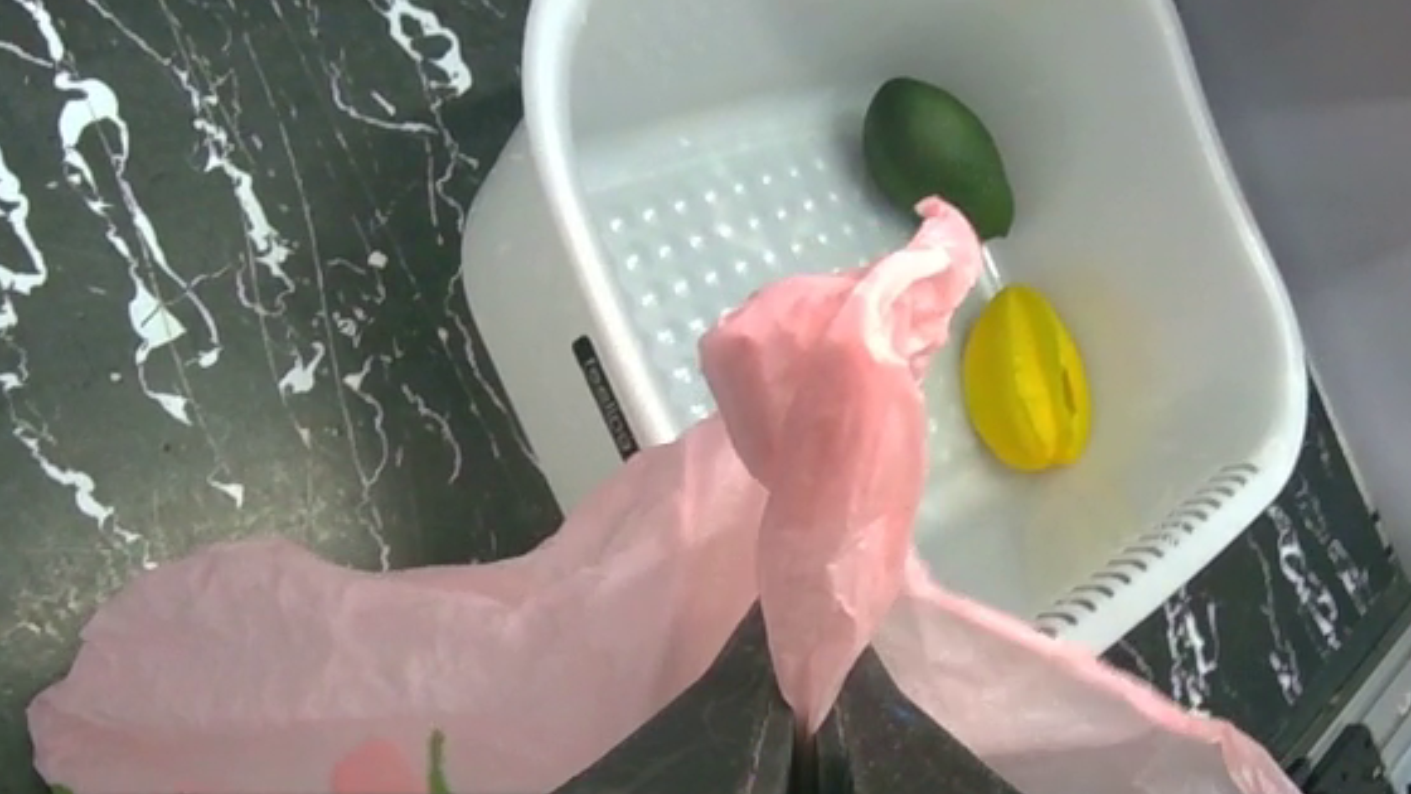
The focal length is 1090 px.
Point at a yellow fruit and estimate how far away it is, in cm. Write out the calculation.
Pixel: (1026, 376)
Edge pixels: (1008, 285), (1039, 472)
Size in the image = √((1039 - 1008)² + (472 - 285)²) = 190 px
Physical size ≈ 10.0 cm
Depth = focal length · physical size / size in the image = 1090 · 10.0 / 190 = 57.4 cm
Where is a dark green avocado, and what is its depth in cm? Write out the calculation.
Pixel: (938, 149)
Edge pixels: (862, 130), (1008, 179)
Size in the image = √((1008 - 862)² + (179 - 130)²) = 154 px
Physical size ≈ 7.9 cm
Depth = focal length · physical size / size in the image = 1090 · 7.9 / 154 = 55.9 cm
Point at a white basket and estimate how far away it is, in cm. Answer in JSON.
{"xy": [1182, 152], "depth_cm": 51.5}
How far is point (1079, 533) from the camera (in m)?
0.55
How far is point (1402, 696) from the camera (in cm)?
79.4
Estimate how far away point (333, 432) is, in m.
0.39
